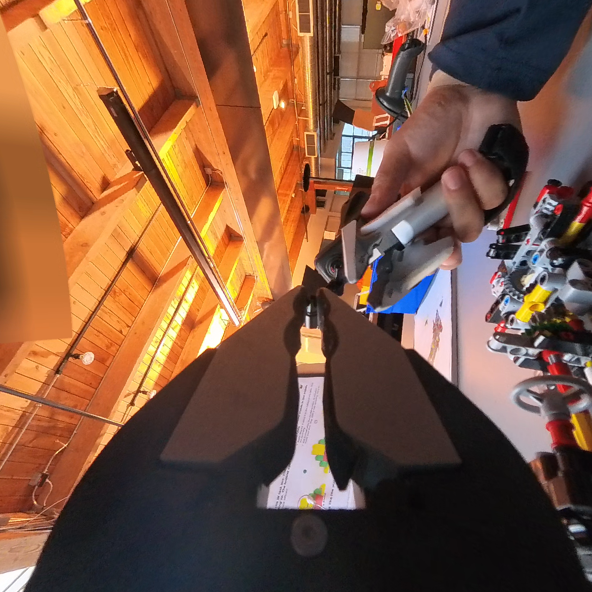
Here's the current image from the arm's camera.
the brick-built model @ 541,290 distance from viewpoint ... 151 millimeters
estimated depth of the pale table @ 502,370 ... 225 millimeters
the point at 283,309 camera range ... 114 millimeters
camera depth of the point at 468,84 ... 228 millimeters
viewer distance to the point at 442,168 ... 240 millimeters
real distance the point at 283,309 to the pale table @ 502,370 ... 204 millimeters
